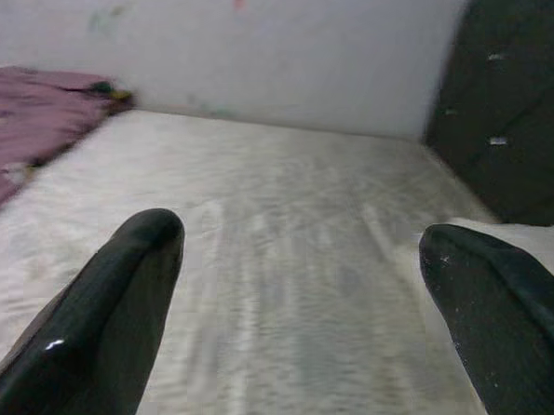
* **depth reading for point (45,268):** 618 millimetres.
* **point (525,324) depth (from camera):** 64 millimetres.
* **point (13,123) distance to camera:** 1023 millimetres.
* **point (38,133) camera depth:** 985 millimetres.
